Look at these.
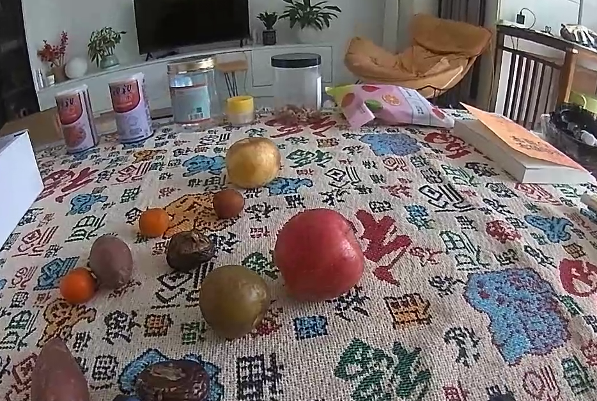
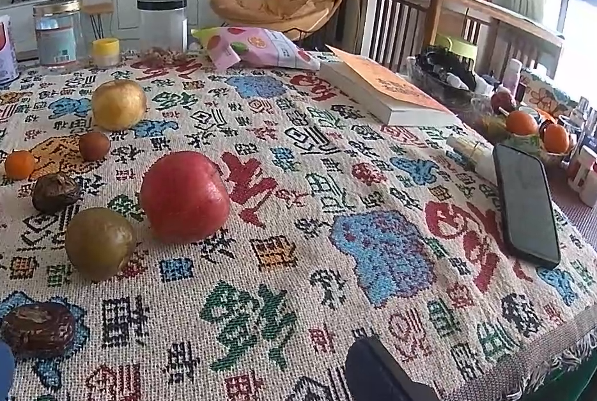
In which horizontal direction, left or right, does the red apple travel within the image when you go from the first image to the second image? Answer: left
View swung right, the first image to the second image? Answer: yes
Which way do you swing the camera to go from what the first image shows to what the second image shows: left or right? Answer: right
